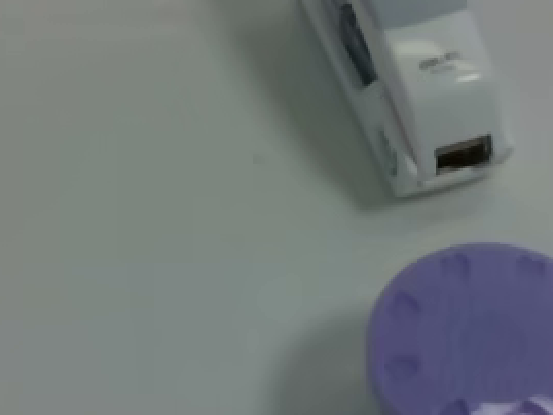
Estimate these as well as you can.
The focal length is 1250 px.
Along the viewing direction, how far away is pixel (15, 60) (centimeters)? 53.7 centimeters
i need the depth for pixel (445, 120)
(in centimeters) 43.2 centimeters
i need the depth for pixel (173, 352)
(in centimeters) 43.1 centimeters
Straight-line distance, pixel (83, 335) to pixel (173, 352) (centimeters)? 3.3 centimeters
